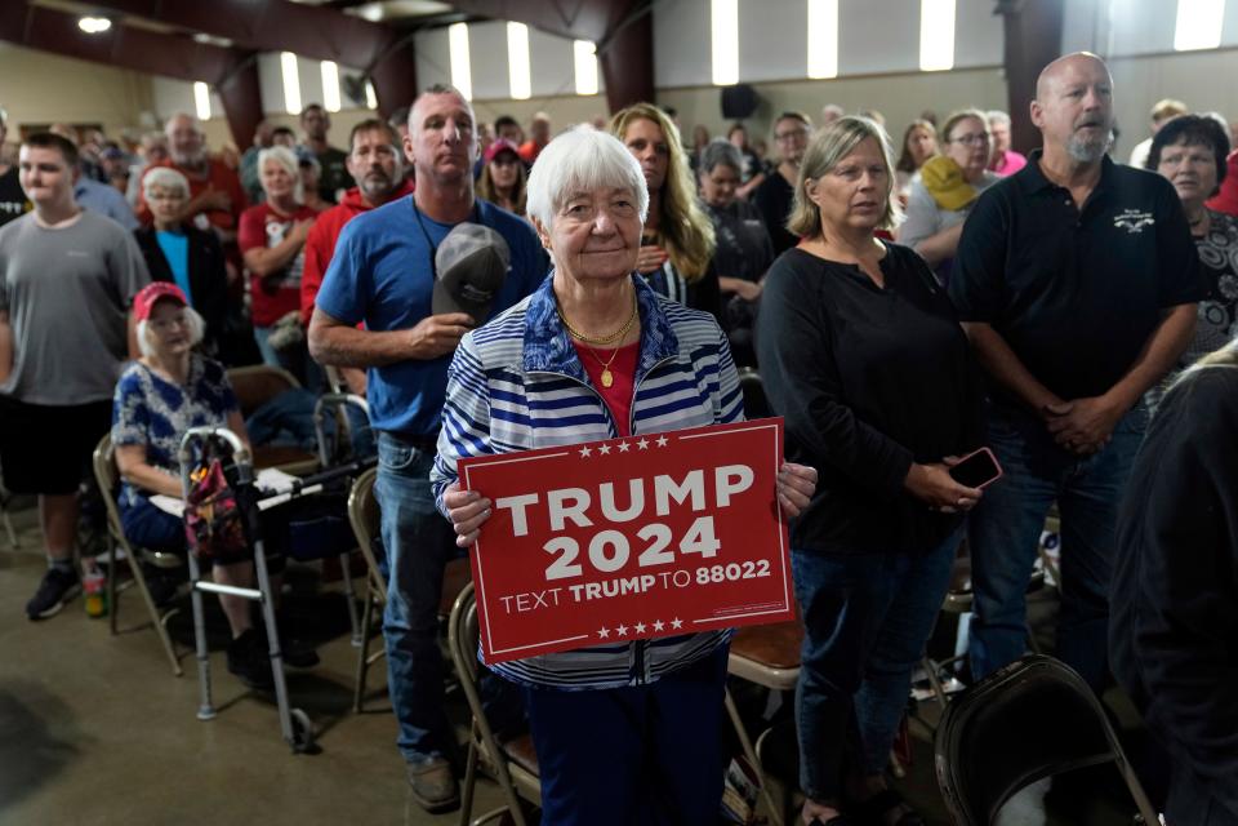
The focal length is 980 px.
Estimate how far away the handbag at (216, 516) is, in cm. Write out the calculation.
Edges: (211, 457), (228, 561)
Real size ≈ 32.3 cm
Size in the image = sqrt((228 - 211)^2 + (561 - 457)^2) = 105 px
Depth = focal length * real size / size in the image = 980 * 32.3 / 105 = 301.5 cm
